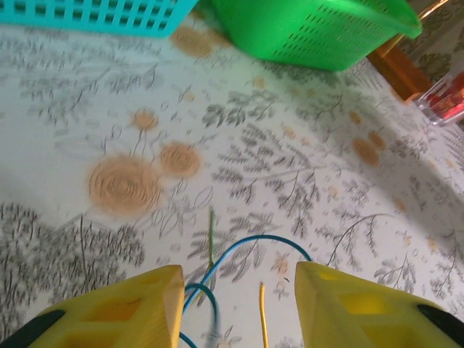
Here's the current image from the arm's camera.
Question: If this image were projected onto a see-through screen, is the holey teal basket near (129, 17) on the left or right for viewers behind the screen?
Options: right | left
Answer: right

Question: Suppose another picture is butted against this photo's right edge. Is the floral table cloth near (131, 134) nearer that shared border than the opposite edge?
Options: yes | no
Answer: no

